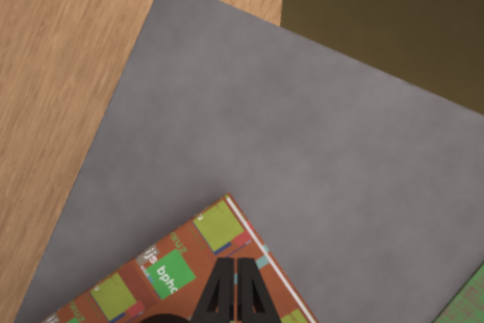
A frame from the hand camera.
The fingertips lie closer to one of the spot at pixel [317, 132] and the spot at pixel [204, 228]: the spot at pixel [204, 228].
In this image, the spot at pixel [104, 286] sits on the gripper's left.
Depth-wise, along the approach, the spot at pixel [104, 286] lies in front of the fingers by 0.064 m.
